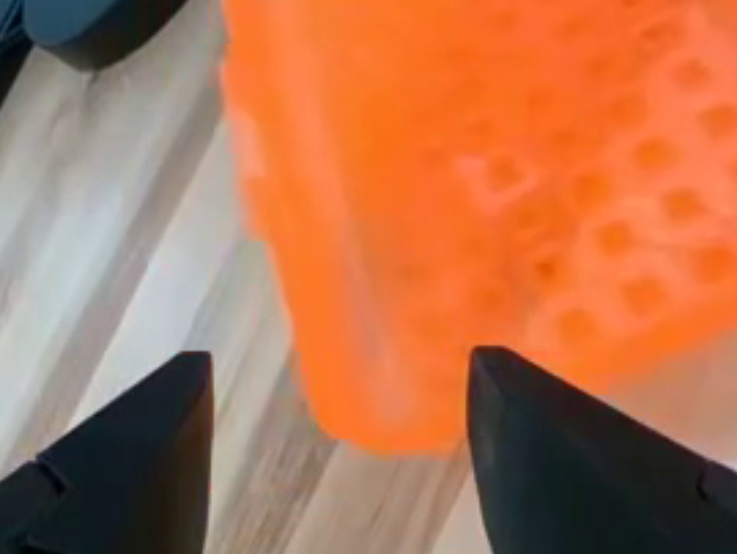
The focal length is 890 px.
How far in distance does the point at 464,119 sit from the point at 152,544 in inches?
8.48

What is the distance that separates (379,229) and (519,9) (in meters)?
0.080

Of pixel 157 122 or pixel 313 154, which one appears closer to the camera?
pixel 313 154

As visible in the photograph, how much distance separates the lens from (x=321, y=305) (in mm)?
266

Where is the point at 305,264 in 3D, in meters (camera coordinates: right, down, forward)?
(-0.020, -0.004, 0.273)

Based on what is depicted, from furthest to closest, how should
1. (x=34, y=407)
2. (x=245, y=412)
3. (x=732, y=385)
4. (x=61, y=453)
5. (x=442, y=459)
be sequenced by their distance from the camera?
(x=34, y=407)
(x=245, y=412)
(x=442, y=459)
(x=732, y=385)
(x=61, y=453)

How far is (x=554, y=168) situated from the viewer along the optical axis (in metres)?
0.246

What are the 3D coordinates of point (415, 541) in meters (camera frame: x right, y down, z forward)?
(0.011, 0.068, 0.234)

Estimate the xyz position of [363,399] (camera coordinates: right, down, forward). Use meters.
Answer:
(-0.002, 0.034, 0.251)

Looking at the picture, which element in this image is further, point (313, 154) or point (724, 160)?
point (313, 154)

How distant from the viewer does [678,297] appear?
213 millimetres

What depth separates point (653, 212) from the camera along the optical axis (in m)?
0.225

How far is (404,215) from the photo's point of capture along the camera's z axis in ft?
0.884

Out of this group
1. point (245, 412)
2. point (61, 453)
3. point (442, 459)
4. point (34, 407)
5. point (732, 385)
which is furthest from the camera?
point (34, 407)

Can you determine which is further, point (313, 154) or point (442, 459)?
point (313, 154)

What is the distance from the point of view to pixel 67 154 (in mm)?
434

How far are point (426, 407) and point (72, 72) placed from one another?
1.050ft

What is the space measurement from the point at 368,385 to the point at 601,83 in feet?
0.343

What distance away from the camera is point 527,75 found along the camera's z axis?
264mm

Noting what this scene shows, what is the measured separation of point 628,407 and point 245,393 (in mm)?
127

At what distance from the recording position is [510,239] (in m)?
0.245

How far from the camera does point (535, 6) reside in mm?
272

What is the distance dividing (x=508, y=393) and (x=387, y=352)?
0.533 ft
